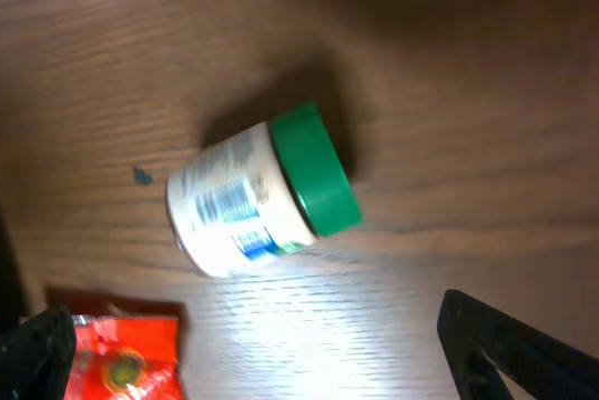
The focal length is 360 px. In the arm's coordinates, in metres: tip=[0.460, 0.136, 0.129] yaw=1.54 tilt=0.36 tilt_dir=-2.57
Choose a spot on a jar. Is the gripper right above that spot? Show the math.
Jar: pixel (262, 198)
Where the gripper would land: (281, 253)
Offset right in the picture: about -0.008 m
Offset up in the picture: about 0.027 m
Picture right, in the arm's axes = (cos(yaw), sin(yaw)) = (cos(1.54), sin(1.54)) = (0.031, 1.000)
Picture up, in the arm's axes = (-sin(yaw), cos(yaw)) = (-1.000, 0.031)
Move = offset right * picture right + offset up * picture up = -0.008 * (0.031, 1.000) + 0.027 * (-1.000, 0.031) = (-0.027, -0.007) m
Target = tip + move = (0.460, 0.136) + (-0.027, -0.007) = (0.433, 0.129) m
Length of the move = sqrt((-0.027)^2 + (-0.007)^2) = 0.028 m
Lined up (within 0.02 m)? 0.028 >= 0.02, so no
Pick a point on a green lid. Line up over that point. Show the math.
Green lid: pixel (308, 159)
Where the gripper would land: (281, 253)
Offset right in the picture: about 0.012 m
Offset up in the picture: about 0.043 m
Picture right, in the arm's axes = (cos(yaw), sin(yaw)) = (cos(1.54), sin(1.54)) = (0.031, 1.000)
Picture up, in the arm's axes = (-sin(yaw), cos(yaw)) = (-1.000, 0.031)
Move = offset right * picture right + offset up * picture up = 0.012 * (0.031, 1.000) + 0.043 * (-1.000, 0.031) = (-0.043, 0.013) m
Target = tip + move = (0.460, 0.136) + (-0.043, 0.013) = (0.417, 0.149) m
Length of the move = sqrt((-0.043)^2 + 0.013^2) = 0.045 m
Already lined up (within 0.02 m)? 0.045 >= 0.02, so no
